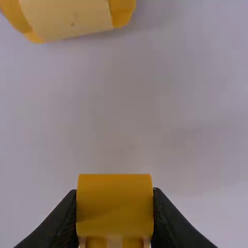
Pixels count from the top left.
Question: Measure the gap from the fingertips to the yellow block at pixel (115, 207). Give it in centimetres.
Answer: 1.3 cm

